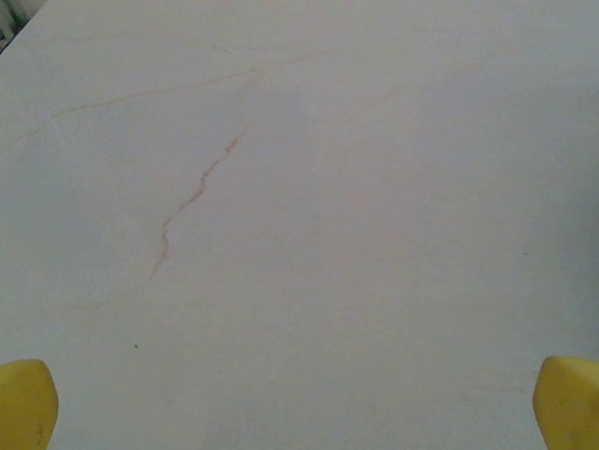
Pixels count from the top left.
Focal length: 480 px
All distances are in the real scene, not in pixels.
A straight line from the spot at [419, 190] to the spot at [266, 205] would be 0.07 m long.
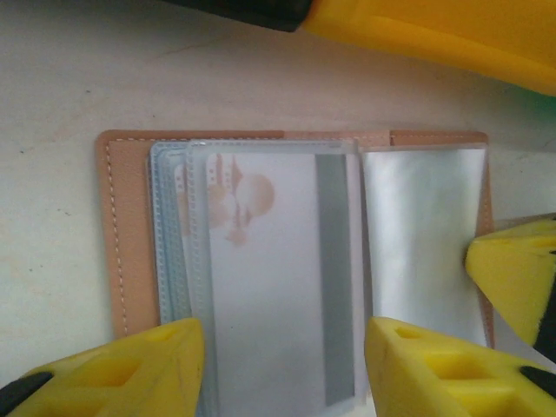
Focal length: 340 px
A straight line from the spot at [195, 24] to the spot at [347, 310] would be 0.11 m long.
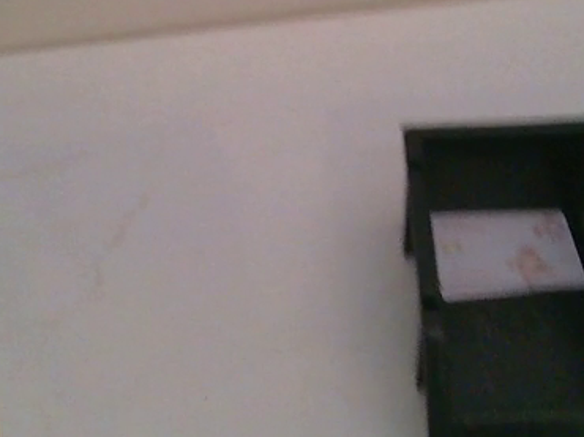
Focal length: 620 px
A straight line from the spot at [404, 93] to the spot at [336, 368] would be 0.25 m long.
